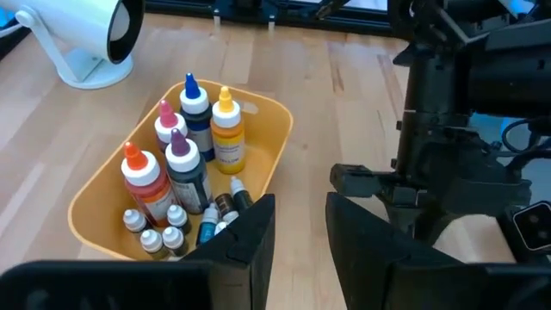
the depth at the bottle @ (x=226, y=124)?
Answer: About 11 inches
